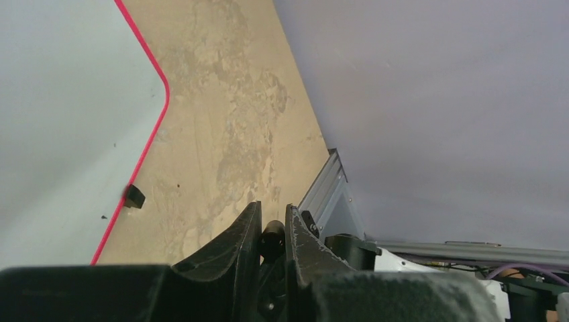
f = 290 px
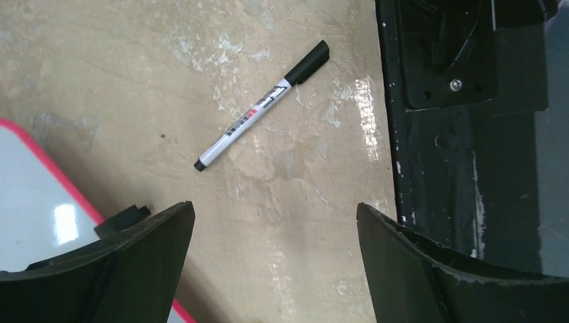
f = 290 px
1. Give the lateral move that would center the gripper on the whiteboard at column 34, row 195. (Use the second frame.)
Something like 16.9 centimetres left.
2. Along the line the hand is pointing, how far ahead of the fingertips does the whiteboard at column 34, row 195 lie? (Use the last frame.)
Roughly 3.5 centimetres.
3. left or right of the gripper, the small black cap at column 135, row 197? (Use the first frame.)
Pretty sure it's left.
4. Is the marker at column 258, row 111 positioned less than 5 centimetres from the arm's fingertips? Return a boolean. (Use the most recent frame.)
false
